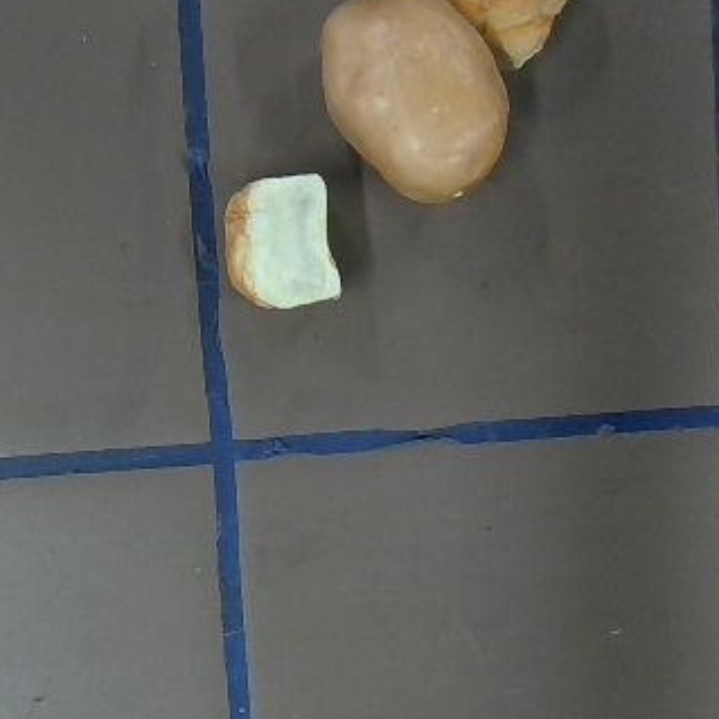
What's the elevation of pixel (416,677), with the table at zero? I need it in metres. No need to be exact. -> 0.00
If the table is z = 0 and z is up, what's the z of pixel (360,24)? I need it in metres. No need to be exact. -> 0.05
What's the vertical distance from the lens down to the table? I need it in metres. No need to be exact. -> 0.48
